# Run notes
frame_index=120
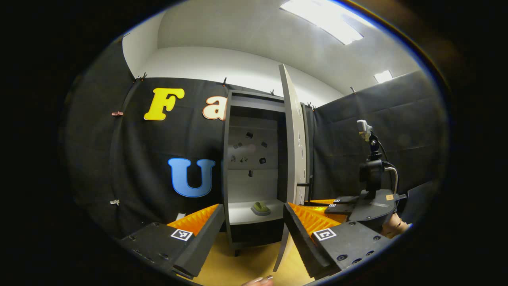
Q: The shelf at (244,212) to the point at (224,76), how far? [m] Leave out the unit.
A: 1.282
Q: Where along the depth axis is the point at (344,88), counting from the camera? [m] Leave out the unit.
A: 2.196
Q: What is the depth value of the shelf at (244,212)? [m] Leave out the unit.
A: 0.549
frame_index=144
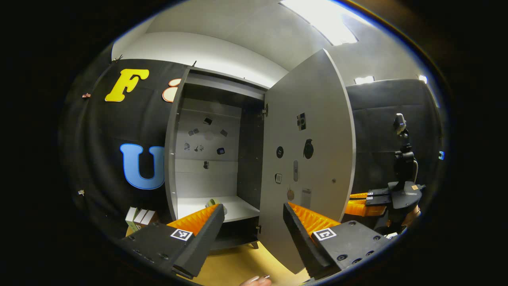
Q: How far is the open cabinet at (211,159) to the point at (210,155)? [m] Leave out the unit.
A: 0.023
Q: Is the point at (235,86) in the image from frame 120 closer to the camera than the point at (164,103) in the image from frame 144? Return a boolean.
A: false
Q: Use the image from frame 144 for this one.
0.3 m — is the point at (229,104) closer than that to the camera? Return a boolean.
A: false
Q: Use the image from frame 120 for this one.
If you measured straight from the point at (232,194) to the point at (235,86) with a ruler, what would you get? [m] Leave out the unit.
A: 1.027
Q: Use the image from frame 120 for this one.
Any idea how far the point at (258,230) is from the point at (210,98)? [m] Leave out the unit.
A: 1.131
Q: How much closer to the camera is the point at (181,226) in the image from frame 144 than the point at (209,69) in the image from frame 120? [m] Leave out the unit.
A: 0.944
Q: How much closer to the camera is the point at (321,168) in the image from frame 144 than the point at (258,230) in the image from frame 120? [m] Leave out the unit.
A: 0.315
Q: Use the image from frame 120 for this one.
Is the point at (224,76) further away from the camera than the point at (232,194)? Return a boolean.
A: true
